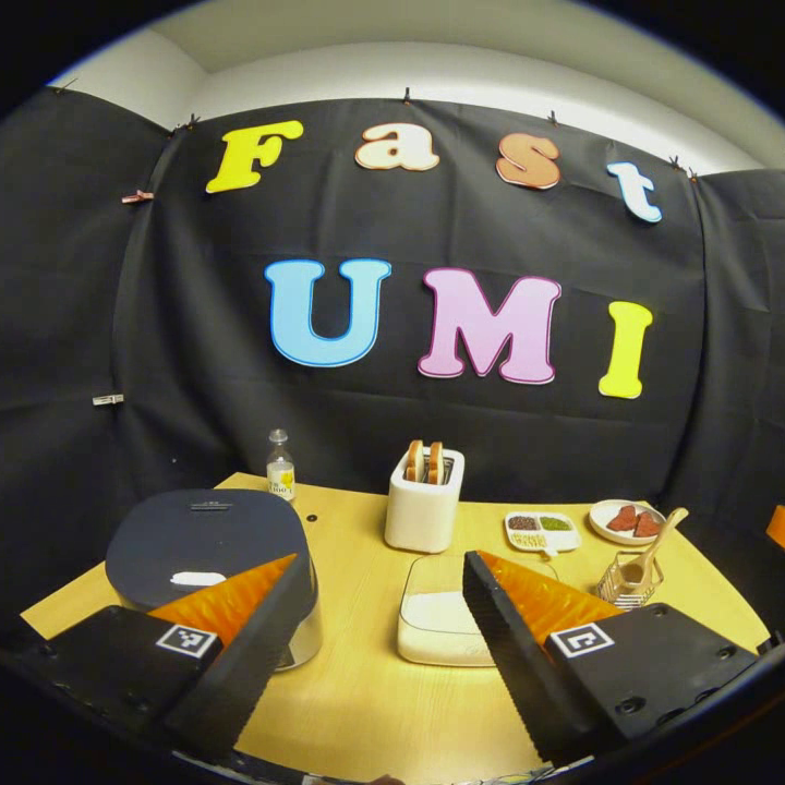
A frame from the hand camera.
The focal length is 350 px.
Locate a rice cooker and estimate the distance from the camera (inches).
(212, 562), 10.9 inches
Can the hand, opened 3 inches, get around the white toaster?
No.
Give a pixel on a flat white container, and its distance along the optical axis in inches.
(443, 615), 15.2 inches
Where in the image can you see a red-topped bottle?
The camera can't see the red-topped bottle from here.
